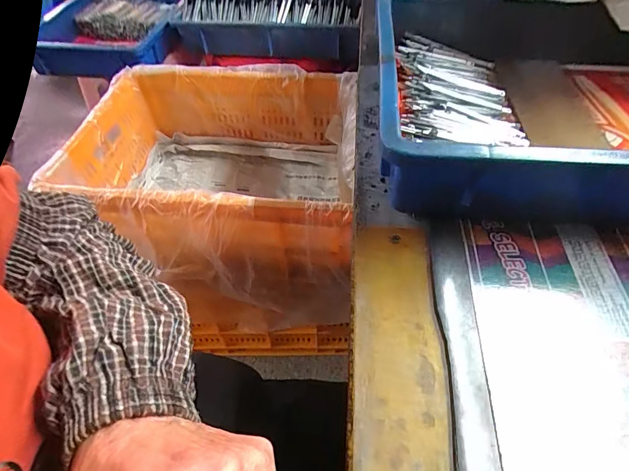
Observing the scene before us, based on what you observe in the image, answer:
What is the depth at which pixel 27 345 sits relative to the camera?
0.211 meters

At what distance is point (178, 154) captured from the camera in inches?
32.57

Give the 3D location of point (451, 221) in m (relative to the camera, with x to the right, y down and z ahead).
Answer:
(0.112, -0.012, 0.316)

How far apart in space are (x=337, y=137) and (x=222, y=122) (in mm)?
247

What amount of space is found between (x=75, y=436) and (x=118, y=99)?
66.8 centimetres

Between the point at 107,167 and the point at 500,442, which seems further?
the point at 107,167

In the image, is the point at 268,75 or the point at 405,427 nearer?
the point at 405,427

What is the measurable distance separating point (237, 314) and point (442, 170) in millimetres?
541

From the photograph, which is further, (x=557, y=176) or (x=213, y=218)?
(x=213, y=218)

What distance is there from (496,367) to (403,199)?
136 mm

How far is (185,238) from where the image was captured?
558mm

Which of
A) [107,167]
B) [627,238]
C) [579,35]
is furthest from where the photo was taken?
[107,167]

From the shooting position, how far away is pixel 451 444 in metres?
0.210

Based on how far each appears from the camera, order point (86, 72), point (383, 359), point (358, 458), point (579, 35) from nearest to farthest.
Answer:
point (358, 458)
point (383, 359)
point (579, 35)
point (86, 72)

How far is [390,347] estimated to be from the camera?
0.799ft

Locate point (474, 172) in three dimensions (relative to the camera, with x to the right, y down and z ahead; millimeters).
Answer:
(108, -43, 261)

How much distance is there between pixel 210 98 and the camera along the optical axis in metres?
0.770

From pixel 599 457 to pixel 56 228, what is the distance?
1.212ft

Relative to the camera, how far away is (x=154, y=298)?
0.860ft

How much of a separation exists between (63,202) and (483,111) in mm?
384

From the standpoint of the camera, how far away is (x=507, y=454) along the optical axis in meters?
0.203

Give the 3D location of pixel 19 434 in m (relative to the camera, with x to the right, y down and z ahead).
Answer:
(-0.145, 0.098, 0.190)

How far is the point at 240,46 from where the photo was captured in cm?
83.5
